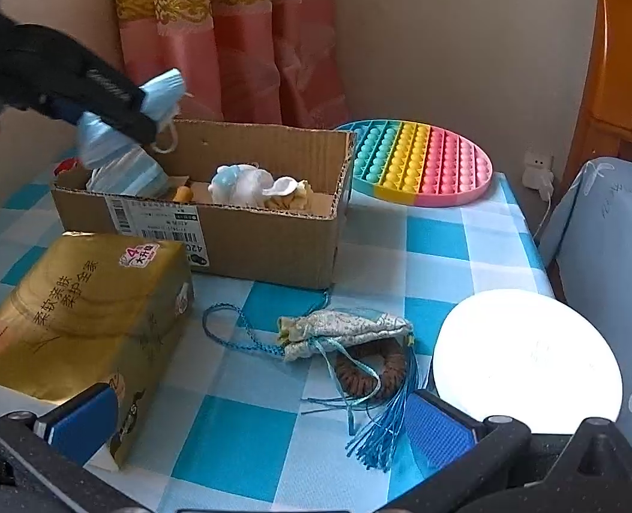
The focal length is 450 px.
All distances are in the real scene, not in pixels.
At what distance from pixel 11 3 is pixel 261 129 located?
0.350m

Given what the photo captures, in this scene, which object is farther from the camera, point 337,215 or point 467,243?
point 467,243

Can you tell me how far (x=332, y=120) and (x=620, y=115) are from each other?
2.329 feet

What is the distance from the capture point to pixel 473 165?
48.3 cm

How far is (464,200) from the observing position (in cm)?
43.3

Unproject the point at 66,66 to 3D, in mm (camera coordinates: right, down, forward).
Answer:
(-110, -89, 167)

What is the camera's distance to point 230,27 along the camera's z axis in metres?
0.592

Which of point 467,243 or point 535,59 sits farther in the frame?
point 535,59

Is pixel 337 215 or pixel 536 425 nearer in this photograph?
pixel 536 425

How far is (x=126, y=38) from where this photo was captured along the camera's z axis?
0.589 m

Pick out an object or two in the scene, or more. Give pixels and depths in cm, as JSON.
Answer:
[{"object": "gold tissue pack", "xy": [86, 312], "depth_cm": 21.1}, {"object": "white round disc", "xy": [527, 355], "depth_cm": 18.7}, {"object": "counter", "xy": [434, 234], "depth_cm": 39.0}, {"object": "rainbow pop mat", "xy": [422, 163], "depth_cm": 47.6}]

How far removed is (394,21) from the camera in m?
0.992

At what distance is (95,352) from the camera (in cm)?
19.1

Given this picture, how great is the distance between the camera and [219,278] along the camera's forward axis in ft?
1.080

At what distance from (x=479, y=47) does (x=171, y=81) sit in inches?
37.94

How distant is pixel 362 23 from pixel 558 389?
1.049 meters

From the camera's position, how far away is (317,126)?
101.7 centimetres

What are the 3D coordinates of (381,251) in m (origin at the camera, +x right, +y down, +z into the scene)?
(0.054, -0.004, 0.366)
